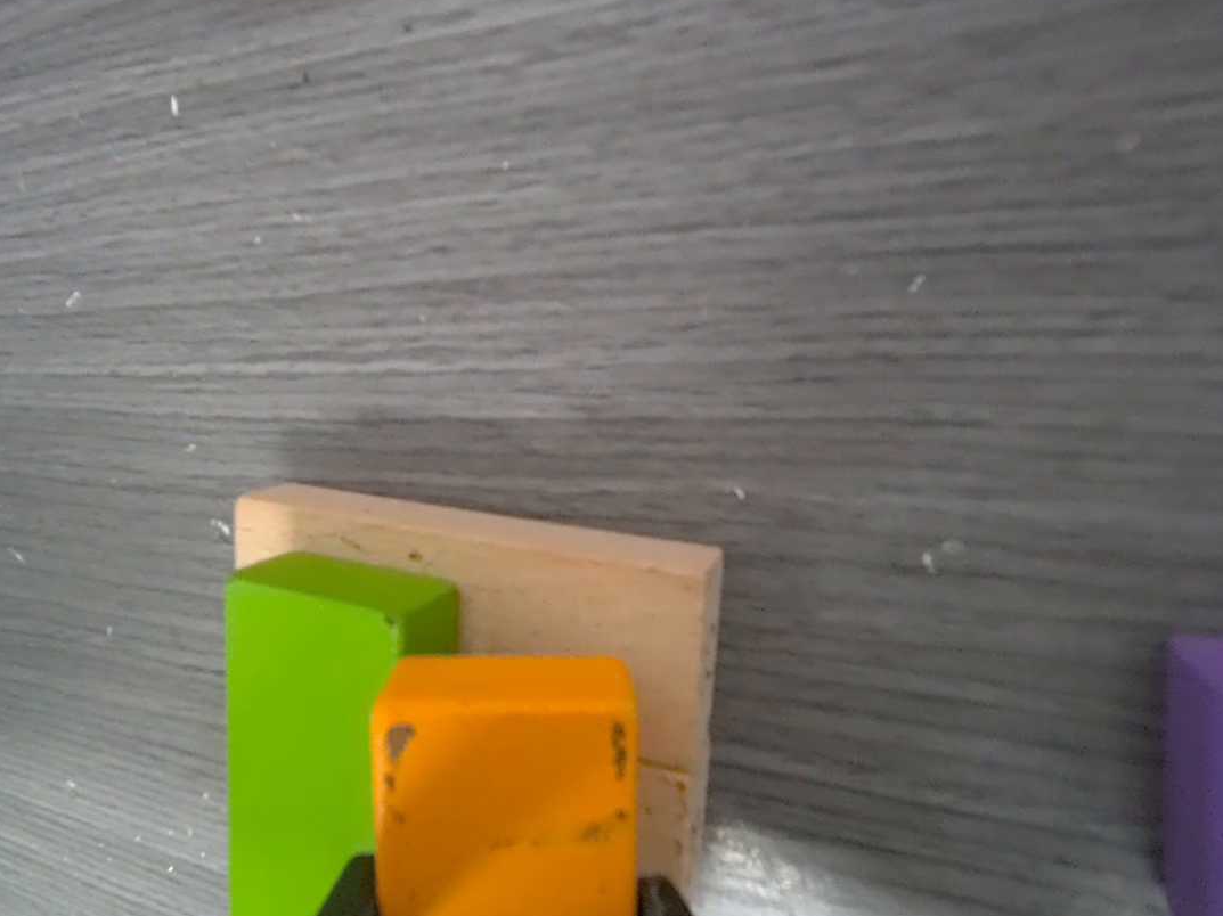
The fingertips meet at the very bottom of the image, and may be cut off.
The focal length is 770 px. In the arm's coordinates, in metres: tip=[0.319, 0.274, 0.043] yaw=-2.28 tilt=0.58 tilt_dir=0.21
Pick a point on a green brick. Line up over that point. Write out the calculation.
Green brick: pixel (321, 618)
Spot straight below the gripper: (506, 914)
Gap right in the picture ≈ -0.026 m
Gap up in the picture ≈ 0.032 m
Picture right, in the arm's axes = (cos(yaw), sin(yaw)) = (cos(-2.28), sin(-2.28)) = (-0.651, -0.759)
Picture up, in the arm's axes = (-sin(yaw), cos(yaw)) = (0.759, -0.651)
Move = gap right × picture right + gap up × picture up = -0.026 × (-0.651, -0.759) + 0.032 × (0.759, -0.651) = (0.041, -0.001) m
Goal = tip + move = (0.319, 0.274) + (0.041, -0.001) = (0.360, 0.273) m
Distance to move = √(0.041² + (-0.001)²) = 0.041 m
Already lined up (within 0.02 m)? 0.041 ≥ 0.02, so no
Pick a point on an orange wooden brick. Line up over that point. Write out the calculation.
Orange wooden brick: pixel (504, 741)
Spot straight below the gripper: (506, 914)
Gap right in the picture ≈ 0.006 m
Gap up in the picture ≈ 0.026 m
Picture right, in the arm's axes = (cos(yaw), sin(yaw)) = (cos(-2.28), sin(-2.28)) = (-0.651, -0.759)
Picture up, in the arm's axes = (-sin(yaw), cos(yaw)) = (0.759, -0.651)
Move = gap right × picture right + gap up × picture up = 0.006 × (-0.651, -0.759) + 0.026 × (0.759, -0.651) = (0.016, -0.021) m
Goal = tip + move = (0.319, 0.274) + (0.016, -0.021) = (0.335, 0.253) m
Distance to move = √(0.016² + (-0.021)²) = 0.026 m
Already lined up (within 0.02 m)? 0.026 ≥ 0.02, so no
